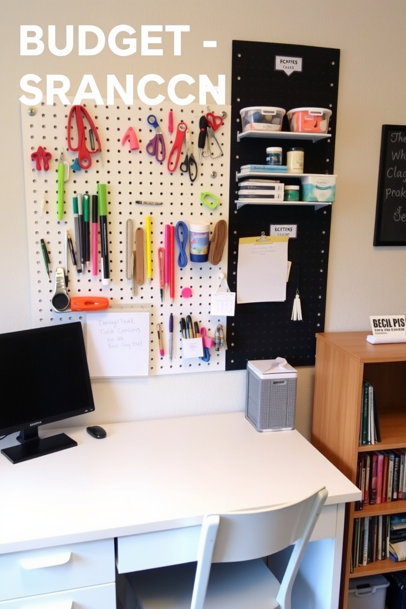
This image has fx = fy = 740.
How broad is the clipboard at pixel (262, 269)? 0.14 m
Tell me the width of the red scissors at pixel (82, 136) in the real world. 0.08 m
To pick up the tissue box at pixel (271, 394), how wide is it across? 0.13 m
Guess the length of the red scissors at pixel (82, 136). 0.16 m
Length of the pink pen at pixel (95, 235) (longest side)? 0.20 m
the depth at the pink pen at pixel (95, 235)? 1.87 m
